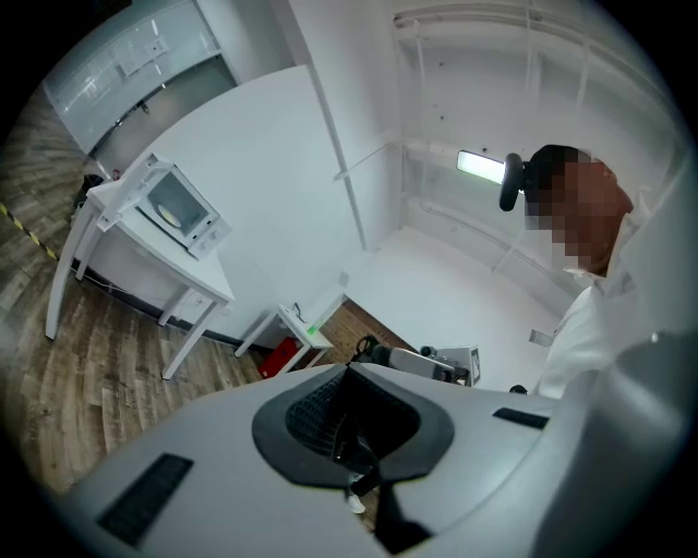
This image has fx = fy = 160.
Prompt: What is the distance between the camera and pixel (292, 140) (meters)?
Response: About 1.008 m

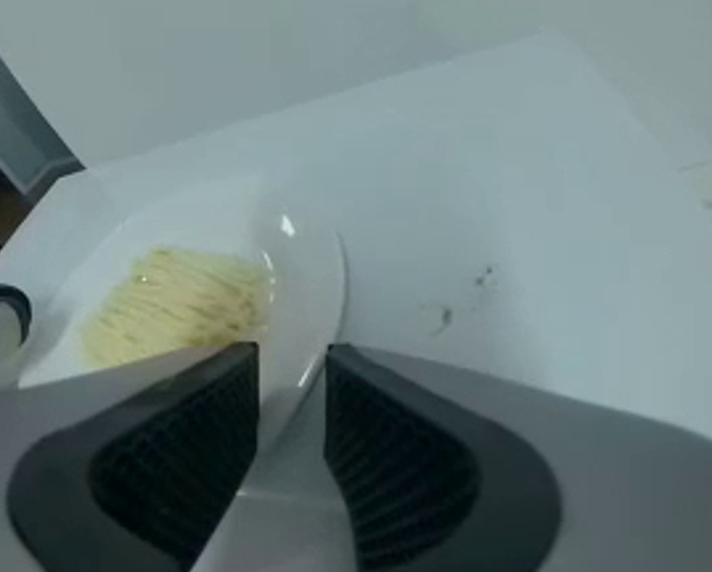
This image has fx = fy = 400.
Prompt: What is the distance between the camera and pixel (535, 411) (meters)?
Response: About 0.083 m

